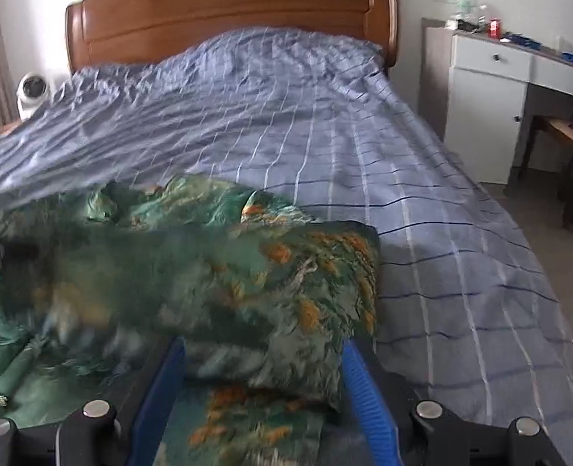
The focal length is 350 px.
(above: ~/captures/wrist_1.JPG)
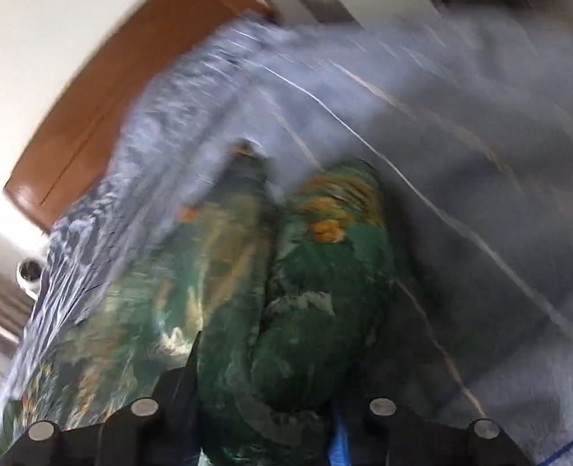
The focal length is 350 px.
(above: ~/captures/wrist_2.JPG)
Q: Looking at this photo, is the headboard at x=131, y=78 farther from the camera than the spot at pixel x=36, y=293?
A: Nope.
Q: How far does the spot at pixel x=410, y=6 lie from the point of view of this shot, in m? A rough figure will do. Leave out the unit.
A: 1.3
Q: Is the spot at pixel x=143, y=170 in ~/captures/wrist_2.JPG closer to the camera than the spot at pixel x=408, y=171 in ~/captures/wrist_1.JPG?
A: Nope.
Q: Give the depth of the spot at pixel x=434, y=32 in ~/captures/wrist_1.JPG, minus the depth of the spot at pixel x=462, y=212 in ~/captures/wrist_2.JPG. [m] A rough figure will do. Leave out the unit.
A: 1.3
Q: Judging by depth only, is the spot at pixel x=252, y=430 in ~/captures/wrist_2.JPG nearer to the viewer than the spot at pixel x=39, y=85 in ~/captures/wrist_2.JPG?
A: Yep.
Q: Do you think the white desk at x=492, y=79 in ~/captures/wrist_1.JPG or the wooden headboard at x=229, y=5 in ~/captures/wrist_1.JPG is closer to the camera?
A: white desk
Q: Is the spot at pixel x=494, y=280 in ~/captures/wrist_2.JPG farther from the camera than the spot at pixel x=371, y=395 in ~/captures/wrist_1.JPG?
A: Yep.
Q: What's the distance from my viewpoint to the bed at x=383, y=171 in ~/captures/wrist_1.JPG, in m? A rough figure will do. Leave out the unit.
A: 0.5
